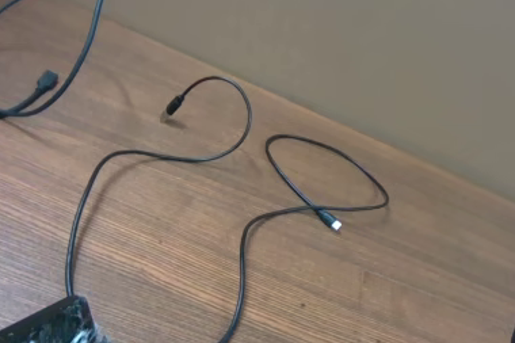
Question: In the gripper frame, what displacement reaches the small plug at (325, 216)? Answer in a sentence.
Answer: It's 0.016m right, 0.160m down and 0.296m forward in the gripper's frame.

